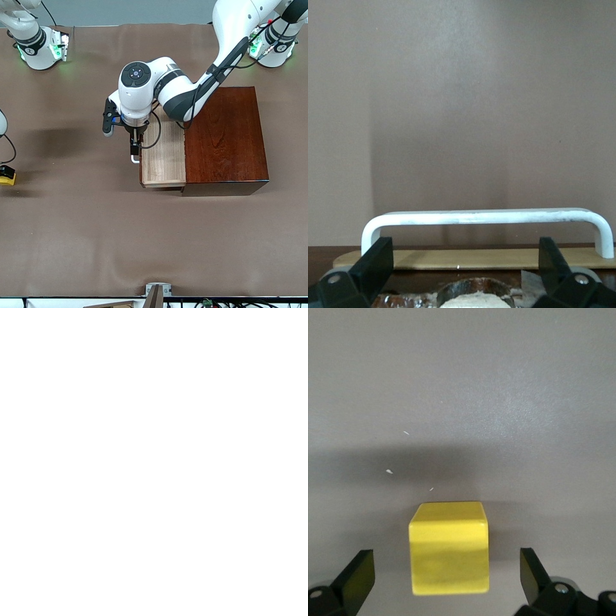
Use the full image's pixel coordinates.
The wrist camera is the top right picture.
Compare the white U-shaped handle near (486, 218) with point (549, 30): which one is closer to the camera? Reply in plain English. The white U-shaped handle near (486, 218) is closest.
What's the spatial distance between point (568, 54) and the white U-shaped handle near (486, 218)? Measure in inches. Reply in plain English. Straight line: 8.8 inches.
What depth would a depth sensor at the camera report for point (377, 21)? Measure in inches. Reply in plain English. Roughly 12.6 inches from the viewpoint.
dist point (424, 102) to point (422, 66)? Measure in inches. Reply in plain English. About 1.8 inches apart.
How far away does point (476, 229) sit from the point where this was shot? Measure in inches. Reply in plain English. That's 12.4 inches.
